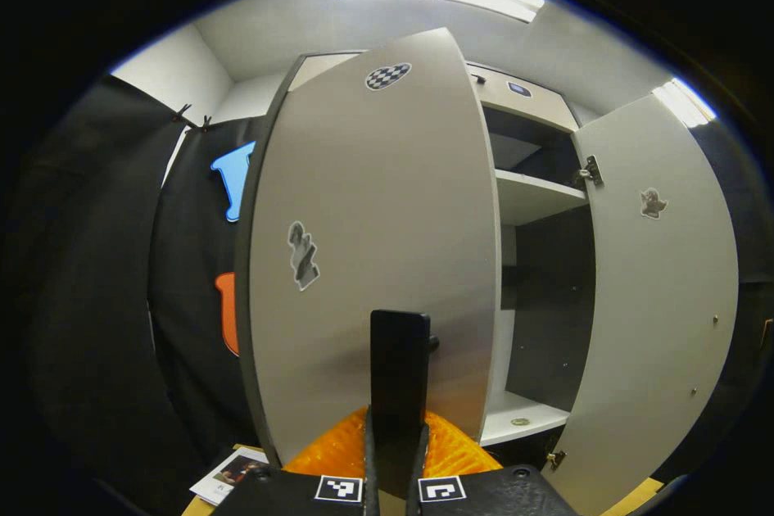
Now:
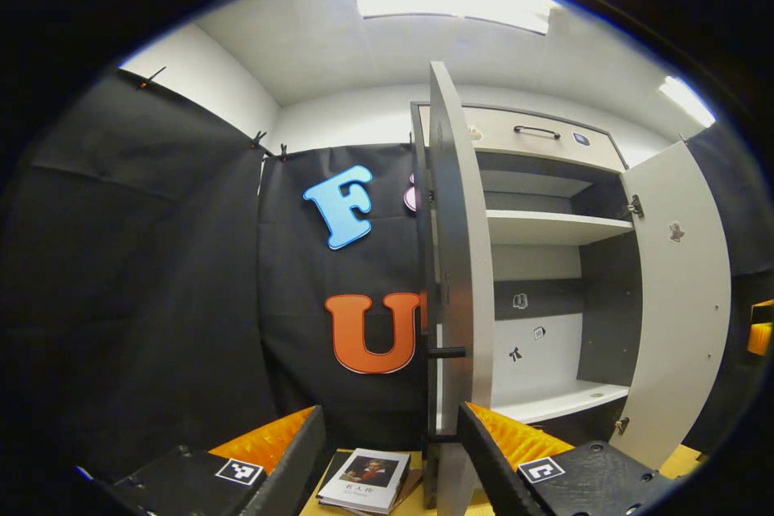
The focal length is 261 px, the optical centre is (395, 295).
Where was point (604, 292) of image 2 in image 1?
[537, 287]
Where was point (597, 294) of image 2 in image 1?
[530, 289]
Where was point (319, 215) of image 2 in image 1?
[222, 186]
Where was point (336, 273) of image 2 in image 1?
[230, 247]
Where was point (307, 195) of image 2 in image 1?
[214, 165]
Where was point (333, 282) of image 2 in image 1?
[226, 257]
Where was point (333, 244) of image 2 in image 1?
[231, 216]
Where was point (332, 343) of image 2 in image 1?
[221, 326]
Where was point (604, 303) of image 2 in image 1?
[538, 301]
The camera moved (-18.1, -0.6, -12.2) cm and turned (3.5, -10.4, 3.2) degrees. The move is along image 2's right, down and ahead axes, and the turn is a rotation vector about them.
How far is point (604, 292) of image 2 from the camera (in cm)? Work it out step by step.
Same point in image 1: (537, 287)
Lens distortion: too large to triangulate
Estimated depth ≈ 54.1 cm
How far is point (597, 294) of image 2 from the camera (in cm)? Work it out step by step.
Same point in image 1: (530, 289)
Lens distortion: too large to triangulate
Estimated depth ≈ 57.4 cm
